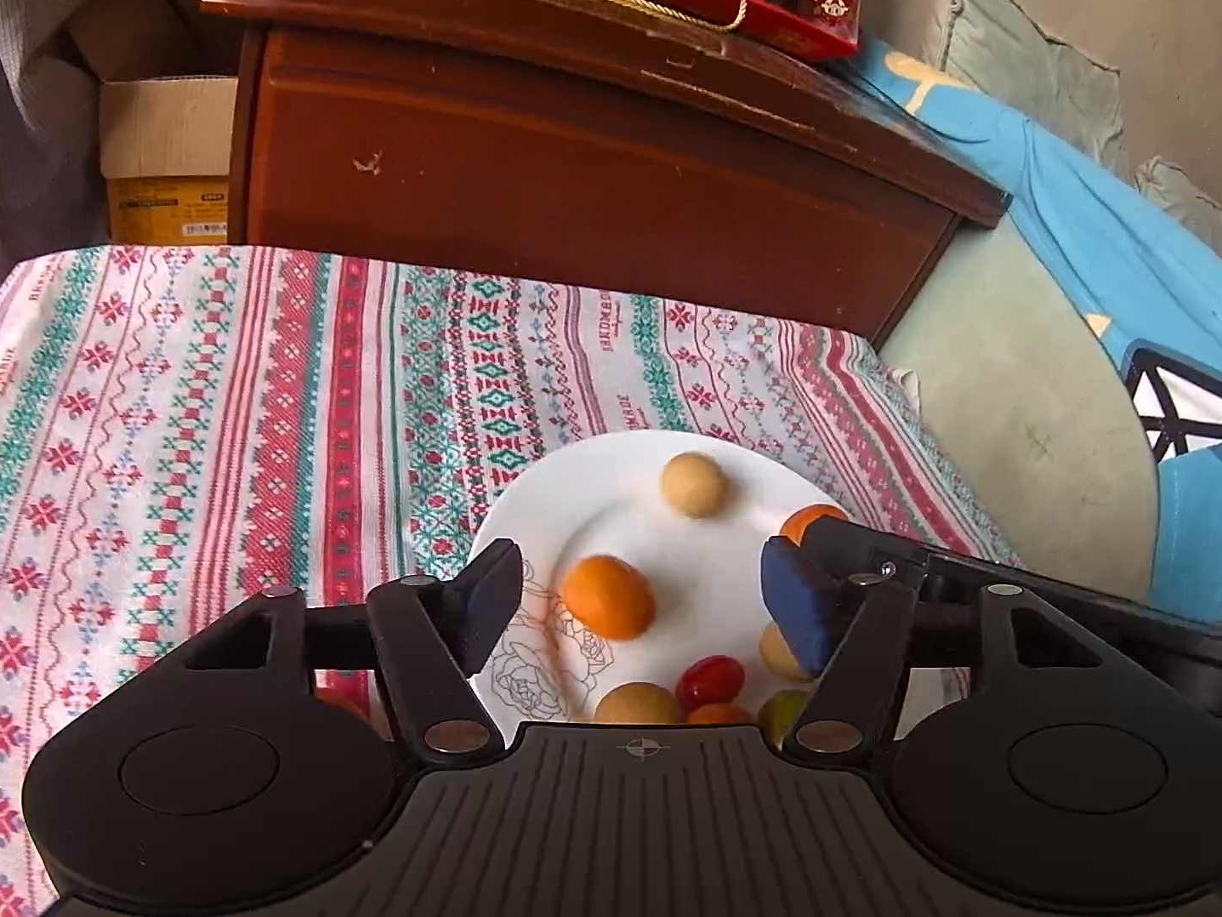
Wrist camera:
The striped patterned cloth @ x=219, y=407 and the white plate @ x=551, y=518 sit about 0.15 metres from each other.
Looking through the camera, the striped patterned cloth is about 0.22 metres away.
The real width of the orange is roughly 0.04 metres.
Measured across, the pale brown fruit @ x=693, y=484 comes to 0.03 metres.
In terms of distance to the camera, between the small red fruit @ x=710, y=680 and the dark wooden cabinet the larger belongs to the dark wooden cabinet.
